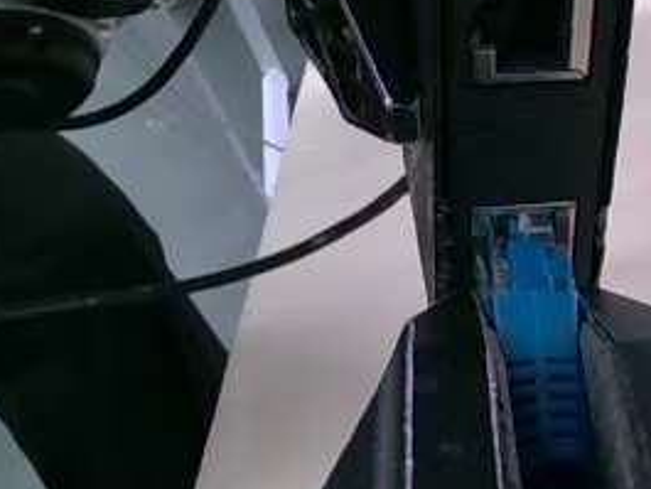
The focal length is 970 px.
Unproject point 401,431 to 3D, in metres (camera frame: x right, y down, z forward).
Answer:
(0.006, 0.013, 0.069)

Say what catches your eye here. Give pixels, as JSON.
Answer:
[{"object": "blue Ethernet cable", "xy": [536, 379]}]

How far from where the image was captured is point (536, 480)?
7.4 centimetres

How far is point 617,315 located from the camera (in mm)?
81

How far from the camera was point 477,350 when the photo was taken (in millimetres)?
76

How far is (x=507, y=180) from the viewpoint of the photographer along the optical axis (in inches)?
3.73

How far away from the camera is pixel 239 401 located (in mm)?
303

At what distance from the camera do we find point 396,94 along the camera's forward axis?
10.0cm

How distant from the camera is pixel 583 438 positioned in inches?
2.93

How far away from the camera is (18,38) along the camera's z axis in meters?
0.294

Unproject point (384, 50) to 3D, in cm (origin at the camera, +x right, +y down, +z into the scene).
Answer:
(0.6, -2.0, 10.2)
